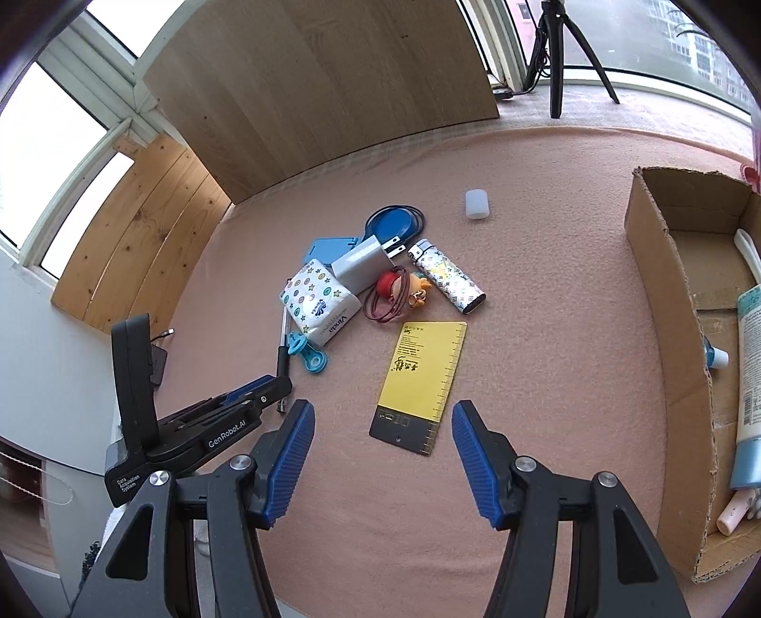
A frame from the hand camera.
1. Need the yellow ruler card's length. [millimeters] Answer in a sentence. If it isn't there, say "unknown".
The longest visible dimension of the yellow ruler card is 95 mm.
